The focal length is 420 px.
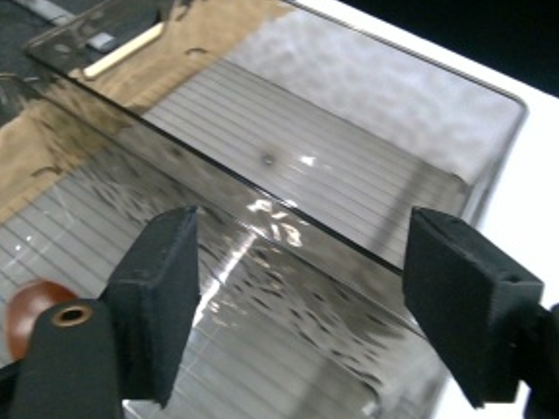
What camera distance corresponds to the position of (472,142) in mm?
291

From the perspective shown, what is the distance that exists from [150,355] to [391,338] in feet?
0.421

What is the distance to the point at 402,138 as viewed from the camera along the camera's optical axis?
319 millimetres

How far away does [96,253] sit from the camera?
9.68 inches

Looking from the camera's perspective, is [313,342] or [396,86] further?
[396,86]

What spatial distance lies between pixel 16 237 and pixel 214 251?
0.404 feet

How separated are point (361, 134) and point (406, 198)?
6.4cm

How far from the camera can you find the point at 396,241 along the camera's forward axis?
277 millimetres

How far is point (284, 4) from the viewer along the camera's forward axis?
298 mm

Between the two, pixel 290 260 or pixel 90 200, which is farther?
pixel 90 200

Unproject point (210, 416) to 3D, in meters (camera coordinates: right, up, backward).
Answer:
(-0.034, -0.101, -0.204)

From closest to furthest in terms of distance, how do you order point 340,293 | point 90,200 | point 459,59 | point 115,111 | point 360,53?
point 340,293 < point 115,111 < point 90,200 < point 360,53 < point 459,59

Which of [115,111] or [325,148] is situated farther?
[325,148]

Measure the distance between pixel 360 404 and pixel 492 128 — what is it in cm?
19.0

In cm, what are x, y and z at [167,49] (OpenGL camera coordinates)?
(-9.1, 13.0, -33.8)

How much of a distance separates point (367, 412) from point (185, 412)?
9.2 cm

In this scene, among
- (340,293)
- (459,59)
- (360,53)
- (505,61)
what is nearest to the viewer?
(340,293)

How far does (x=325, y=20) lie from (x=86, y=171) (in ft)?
0.615

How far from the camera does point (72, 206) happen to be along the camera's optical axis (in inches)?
10.33

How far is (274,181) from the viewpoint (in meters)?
0.293

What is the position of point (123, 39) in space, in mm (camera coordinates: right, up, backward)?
(-111, 121, -296)

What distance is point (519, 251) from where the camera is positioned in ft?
0.932

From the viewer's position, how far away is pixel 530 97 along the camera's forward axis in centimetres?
37.9
